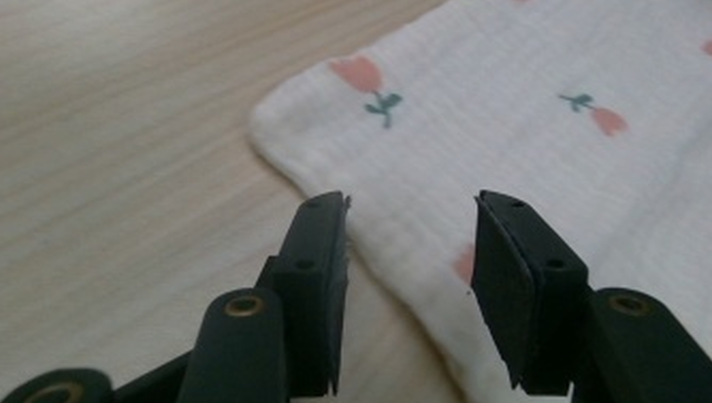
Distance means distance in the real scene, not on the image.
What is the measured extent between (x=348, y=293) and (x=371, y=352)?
16 millimetres

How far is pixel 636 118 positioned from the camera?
7.35 inches

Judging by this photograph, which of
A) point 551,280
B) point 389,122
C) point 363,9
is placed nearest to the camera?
point 551,280

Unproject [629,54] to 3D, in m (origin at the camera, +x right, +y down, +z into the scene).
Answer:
(0.125, -0.067, 0.207)

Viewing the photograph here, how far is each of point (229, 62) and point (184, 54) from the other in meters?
0.01

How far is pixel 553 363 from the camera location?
73mm

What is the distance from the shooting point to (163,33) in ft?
0.48

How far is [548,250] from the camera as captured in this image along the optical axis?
0.08 m

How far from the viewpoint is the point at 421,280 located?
0.13 meters

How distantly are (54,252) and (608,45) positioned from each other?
0.22 m

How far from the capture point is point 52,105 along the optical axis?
0.13 meters

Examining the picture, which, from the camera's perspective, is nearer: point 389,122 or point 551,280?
point 551,280

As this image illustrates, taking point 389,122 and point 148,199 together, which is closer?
point 148,199

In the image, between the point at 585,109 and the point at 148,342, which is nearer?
the point at 148,342

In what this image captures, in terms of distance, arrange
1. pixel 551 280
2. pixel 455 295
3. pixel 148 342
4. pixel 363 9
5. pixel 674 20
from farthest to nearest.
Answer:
pixel 674 20 → pixel 363 9 → pixel 455 295 → pixel 148 342 → pixel 551 280

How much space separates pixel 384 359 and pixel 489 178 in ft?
0.23

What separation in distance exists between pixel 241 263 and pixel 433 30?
0.12 m

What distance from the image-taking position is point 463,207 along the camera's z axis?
0.472ft

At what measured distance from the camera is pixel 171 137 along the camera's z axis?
0.13m

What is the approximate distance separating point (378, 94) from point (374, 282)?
66 mm

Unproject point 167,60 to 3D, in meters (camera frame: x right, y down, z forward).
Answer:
(-0.057, -0.043, 0.142)

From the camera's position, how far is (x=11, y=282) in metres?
0.10

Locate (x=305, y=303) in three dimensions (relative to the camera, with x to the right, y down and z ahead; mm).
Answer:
(-8, 16, 72)
